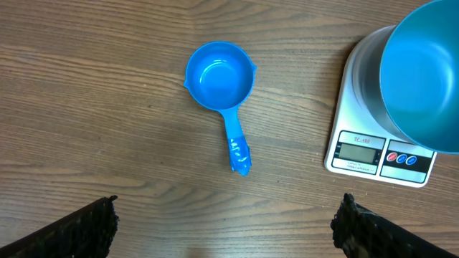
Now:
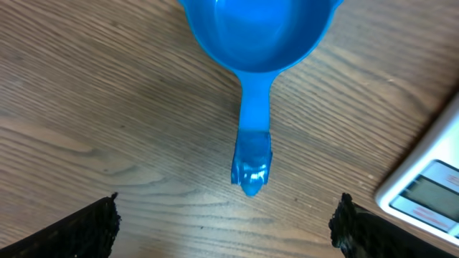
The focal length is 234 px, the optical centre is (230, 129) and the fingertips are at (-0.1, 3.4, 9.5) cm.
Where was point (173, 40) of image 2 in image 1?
[182, 106]
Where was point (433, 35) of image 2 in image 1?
[313, 70]
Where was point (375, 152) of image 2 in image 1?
[313, 137]
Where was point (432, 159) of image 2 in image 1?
[340, 130]
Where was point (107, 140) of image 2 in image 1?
[153, 174]
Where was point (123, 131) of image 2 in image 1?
[162, 165]
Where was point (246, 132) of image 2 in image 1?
[230, 139]
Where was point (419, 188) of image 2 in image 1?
[342, 150]
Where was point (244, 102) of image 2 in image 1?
[227, 124]
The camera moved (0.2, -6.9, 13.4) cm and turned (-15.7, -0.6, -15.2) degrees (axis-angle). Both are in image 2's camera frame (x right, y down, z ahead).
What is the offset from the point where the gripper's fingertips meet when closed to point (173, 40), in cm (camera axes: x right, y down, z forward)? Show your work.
In image 1: (182, 106)
Lens distortion: small
Without the rotation = (182, 106) rotated by (15.7, 0.6, 15.2) degrees = (198, 26)
Parallax in x = 198 - 173 = 25 px
Pixels from centre = 198 - 230 = -32 px
Depth = (focal length * move right - pixels from centre * move ahead) / parallax = (234 * 0.2 - (-32) * 13.4) / 25 = (46.8 - (-428.8)) / 25 = 475.6 / 25 = 19.0 cm
Right of the camera = (x - centre x) * depth / focal length = (173 - 230) * 19.0 / 234 = -4.6 cm
Down from the camera = (y - centre y) * depth / focal length = (40 - 129) * 19.0 / 234 = -7.2 cm
Offset = (right, down, depth) - fingertips = (-4.6, -7.2, 19.0) - (-0.1, 3.4, 9.5) = (-4.5, -10.6, 9.5) cm
Is that point where the fingertips would close? no
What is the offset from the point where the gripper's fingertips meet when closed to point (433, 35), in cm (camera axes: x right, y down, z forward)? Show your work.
In image 1: (313, 70)
Lens distortion: small
Without the rotation = (313, 70) rotated by (15.7, 0.6, 15.2) degrees = (347, 23)
Parallax in x = 347 - 433 = -86 px
Pixels from centre = 347 - 230 = 117 px
Depth = (focal length * move right - pixels from centre * move ahead) / parallax = (234 * 0.2 - 117 * 13.4) / (-86) = (46.8 - 1567.8) / (-86) = -1521 / (-86) = 17.7 cm
Right of the camera: about 15.6 cm
Down from the camera: about -7.2 cm
Offset = (right, down, depth) - fingertips = (15.6, -7.2, 17.7) - (-0.1, 3.4, 9.5) = (15.7, -10.6, 8.2) cm
Is that point where the fingertips would close? no
